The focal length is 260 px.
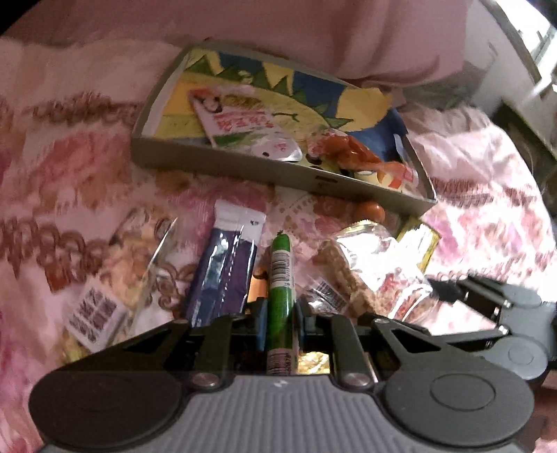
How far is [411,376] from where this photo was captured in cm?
5.3

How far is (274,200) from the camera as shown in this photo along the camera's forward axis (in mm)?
240

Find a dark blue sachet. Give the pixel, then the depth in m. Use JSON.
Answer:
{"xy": [225, 272], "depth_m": 0.170}

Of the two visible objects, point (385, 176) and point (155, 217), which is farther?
point (385, 176)

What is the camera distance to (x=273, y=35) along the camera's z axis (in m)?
0.404

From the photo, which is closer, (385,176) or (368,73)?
(385,176)

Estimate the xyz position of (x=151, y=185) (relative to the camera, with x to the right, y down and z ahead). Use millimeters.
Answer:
(-113, -49, 202)

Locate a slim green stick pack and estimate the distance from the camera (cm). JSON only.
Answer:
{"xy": [281, 279], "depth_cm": 17.1}

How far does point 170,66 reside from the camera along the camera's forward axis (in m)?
0.244

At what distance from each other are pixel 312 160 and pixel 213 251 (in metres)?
0.170

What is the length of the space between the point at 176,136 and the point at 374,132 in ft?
1.010

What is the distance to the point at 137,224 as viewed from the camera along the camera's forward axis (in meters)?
0.149

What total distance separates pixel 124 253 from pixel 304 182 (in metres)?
0.175

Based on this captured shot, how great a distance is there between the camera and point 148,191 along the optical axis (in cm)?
19.7

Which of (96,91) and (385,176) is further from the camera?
(385,176)

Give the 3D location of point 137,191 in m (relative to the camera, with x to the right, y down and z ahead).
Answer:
(-0.123, -0.042, 0.192)

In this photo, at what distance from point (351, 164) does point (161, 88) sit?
0.773ft

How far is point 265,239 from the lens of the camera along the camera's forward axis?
21.5 centimetres

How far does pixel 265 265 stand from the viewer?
0.199m
